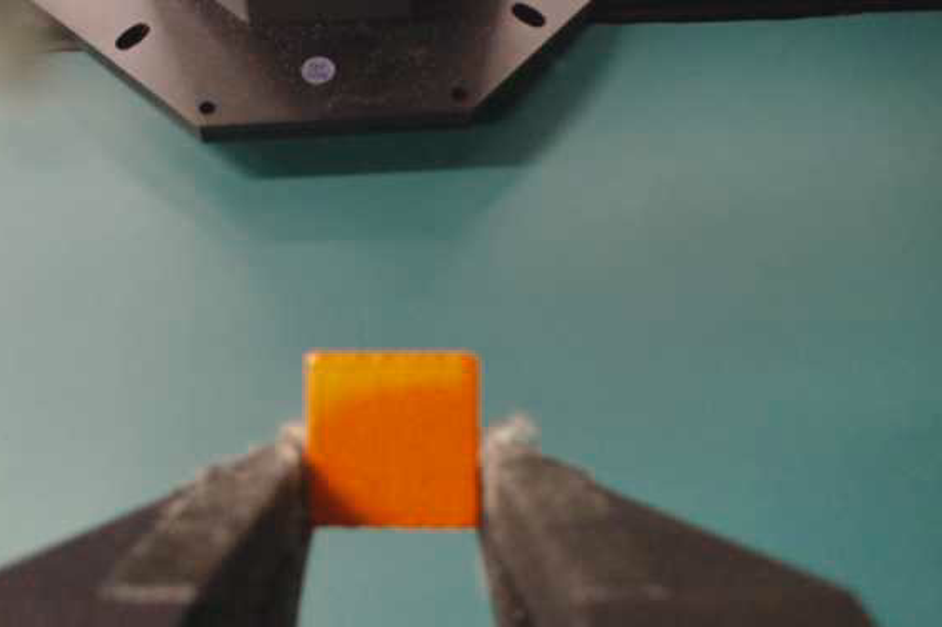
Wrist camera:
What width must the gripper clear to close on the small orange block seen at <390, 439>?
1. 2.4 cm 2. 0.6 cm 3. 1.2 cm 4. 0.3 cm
1. 2.4 cm
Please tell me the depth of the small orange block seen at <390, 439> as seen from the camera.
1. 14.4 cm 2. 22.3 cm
1. 14.4 cm
